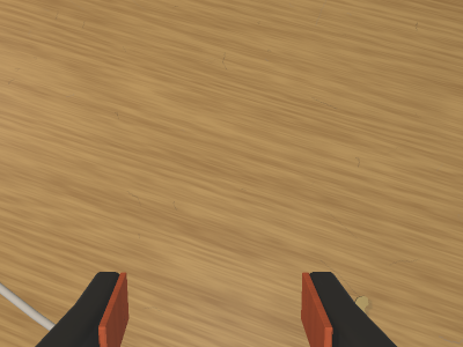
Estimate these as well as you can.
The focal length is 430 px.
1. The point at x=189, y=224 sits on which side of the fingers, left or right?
Left.
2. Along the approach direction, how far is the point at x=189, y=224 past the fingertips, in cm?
10.9 cm.
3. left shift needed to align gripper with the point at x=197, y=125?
Yep.
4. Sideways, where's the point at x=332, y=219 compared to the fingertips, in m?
Right: 0.073 m.
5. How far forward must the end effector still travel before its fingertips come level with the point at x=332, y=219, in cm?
11.0 cm.
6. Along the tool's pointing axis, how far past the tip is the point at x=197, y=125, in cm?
14.2 cm.
